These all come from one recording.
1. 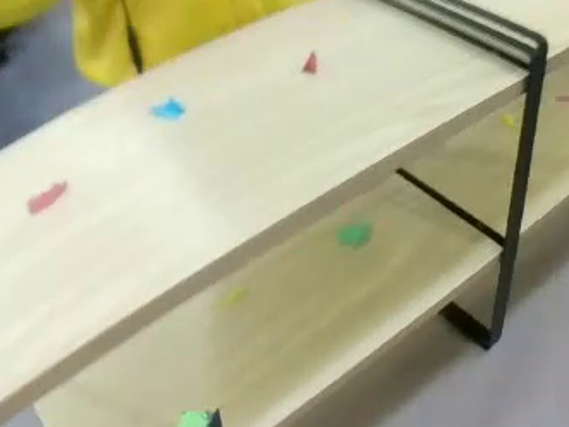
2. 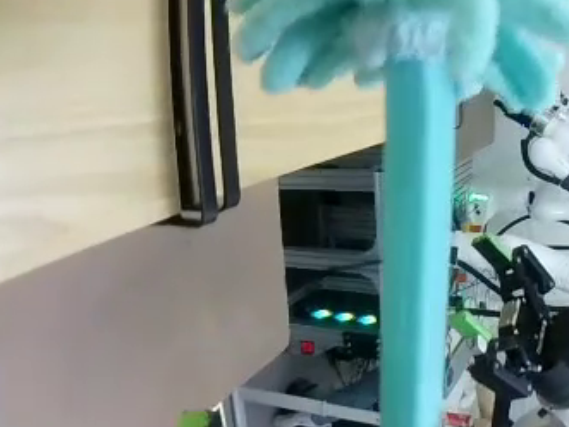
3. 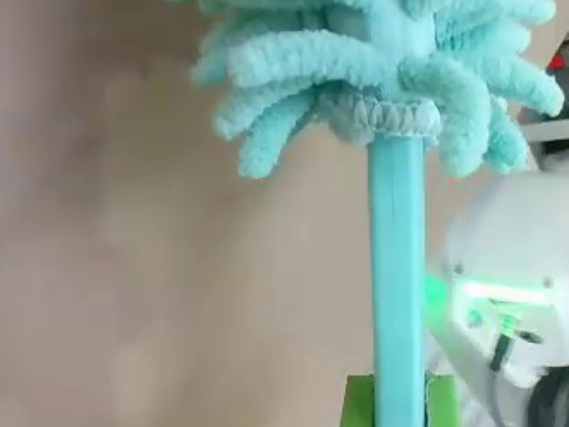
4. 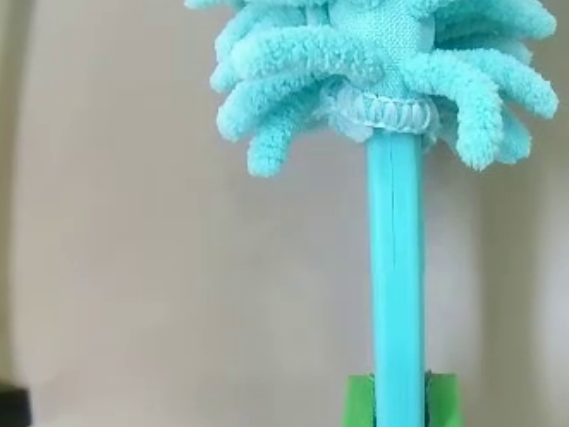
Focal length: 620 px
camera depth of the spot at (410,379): 0.118 meters
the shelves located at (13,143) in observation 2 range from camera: 0.201 meters
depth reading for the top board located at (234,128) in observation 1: 0.390 meters
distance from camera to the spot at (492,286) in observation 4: 0.192 meters
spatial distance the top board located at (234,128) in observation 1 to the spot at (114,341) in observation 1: 0.156 meters
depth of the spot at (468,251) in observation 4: 0.198 meters
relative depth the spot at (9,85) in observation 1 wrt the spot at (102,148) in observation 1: 2.342 meters
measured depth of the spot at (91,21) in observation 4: 0.336 meters
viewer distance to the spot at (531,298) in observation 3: 0.423 meters
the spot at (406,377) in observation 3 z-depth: 0.113 meters
